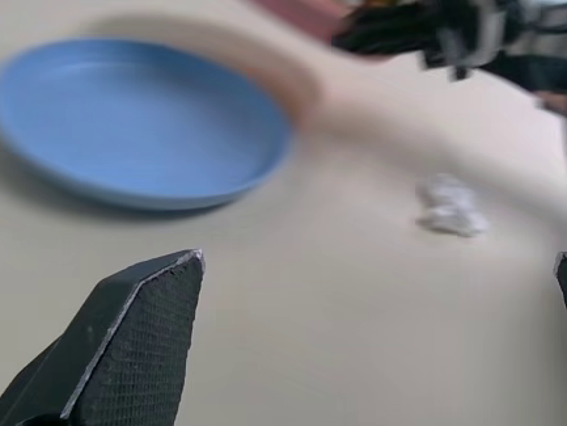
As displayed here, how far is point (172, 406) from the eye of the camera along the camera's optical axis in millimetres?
87

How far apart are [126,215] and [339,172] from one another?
16.6 centimetres

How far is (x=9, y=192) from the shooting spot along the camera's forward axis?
297 millimetres

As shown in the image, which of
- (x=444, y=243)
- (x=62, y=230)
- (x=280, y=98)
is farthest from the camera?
(x=280, y=98)

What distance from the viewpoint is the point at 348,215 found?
14.21 inches

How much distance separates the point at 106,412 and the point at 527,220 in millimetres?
413

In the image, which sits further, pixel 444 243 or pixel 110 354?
pixel 444 243

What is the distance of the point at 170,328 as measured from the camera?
0.087 metres

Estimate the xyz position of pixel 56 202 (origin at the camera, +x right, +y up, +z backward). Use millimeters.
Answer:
(-125, 6, -299)

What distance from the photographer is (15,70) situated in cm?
36.4

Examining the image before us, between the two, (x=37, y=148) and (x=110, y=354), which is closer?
(x=110, y=354)

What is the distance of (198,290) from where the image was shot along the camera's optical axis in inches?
4.04

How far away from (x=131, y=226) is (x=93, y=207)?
0.080 ft

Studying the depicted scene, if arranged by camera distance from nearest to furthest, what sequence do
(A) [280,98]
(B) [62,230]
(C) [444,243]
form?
(B) [62,230], (C) [444,243], (A) [280,98]

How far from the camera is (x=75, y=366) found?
0.064 meters

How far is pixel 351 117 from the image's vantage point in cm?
47.0

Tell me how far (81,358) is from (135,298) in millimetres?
13

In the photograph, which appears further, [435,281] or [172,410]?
[435,281]

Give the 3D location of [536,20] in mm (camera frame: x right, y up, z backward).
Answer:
(172, 132, -339)

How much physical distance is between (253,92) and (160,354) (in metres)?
0.352

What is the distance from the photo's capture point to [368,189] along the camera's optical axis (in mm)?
390

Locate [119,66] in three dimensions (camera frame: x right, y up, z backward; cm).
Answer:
(-12.9, 11.6, -42.3)

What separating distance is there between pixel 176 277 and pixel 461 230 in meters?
0.327
